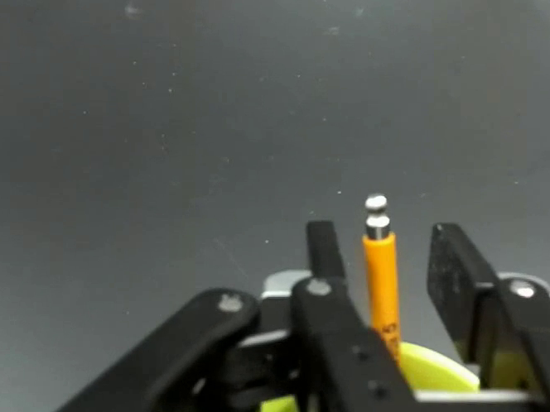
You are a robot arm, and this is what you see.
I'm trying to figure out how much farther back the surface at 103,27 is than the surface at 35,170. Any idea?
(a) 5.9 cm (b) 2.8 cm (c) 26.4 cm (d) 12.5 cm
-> (a) 5.9 cm
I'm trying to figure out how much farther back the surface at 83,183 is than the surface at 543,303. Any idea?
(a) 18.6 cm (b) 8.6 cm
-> (a) 18.6 cm
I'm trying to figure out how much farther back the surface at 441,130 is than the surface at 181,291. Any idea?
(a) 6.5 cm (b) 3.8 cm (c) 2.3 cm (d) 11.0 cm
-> (a) 6.5 cm
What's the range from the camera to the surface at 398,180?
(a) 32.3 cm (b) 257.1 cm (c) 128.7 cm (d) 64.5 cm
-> (a) 32.3 cm
